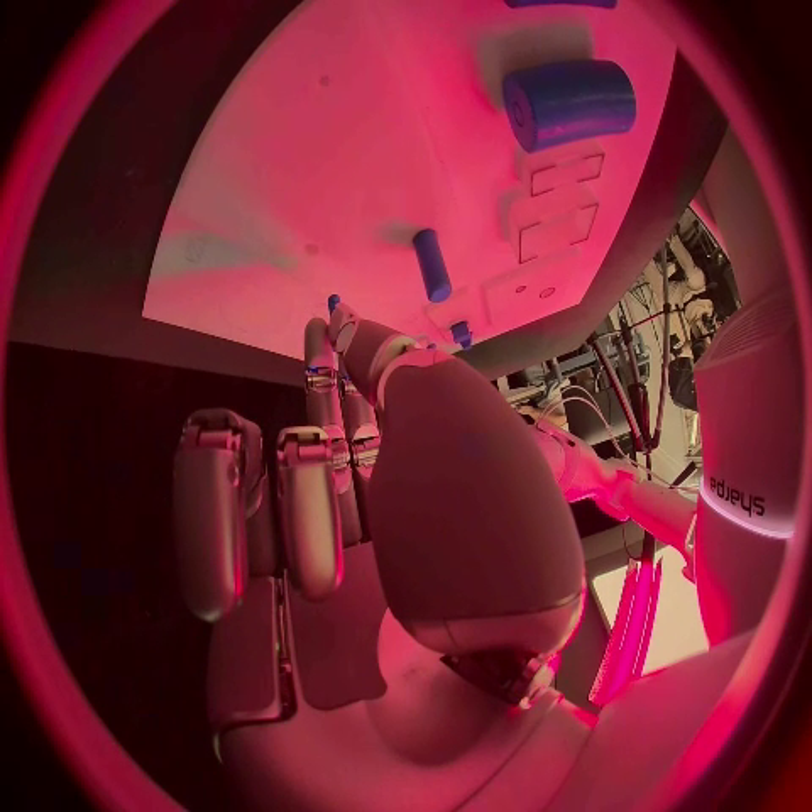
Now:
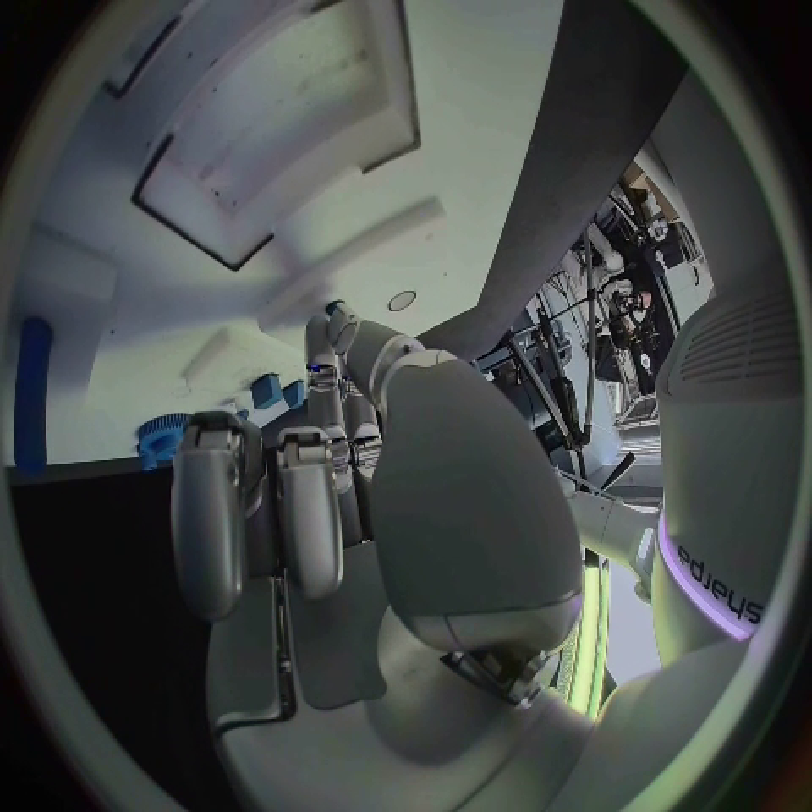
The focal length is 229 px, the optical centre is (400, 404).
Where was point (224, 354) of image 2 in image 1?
[457, 301]
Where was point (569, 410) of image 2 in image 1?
[642, 415]
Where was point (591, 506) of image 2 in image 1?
[651, 491]
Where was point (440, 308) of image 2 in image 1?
[559, 303]
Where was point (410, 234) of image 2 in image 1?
[564, 262]
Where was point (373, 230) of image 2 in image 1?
[550, 258]
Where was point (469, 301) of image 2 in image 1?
[575, 301]
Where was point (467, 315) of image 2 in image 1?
[571, 311]
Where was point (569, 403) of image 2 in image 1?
[642, 408]
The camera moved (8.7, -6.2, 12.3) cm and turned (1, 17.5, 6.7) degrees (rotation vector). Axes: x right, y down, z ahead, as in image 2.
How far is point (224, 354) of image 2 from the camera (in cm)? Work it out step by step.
In image 1: (457, 301)
Lens distortion: too large to triangulate
Estimated depth ≈ 11.5 cm
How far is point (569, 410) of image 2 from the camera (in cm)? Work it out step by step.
In image 1: (642, 415)
Lens distortion: too large to triangulate
Estimated depth ≈ 59.2 cm
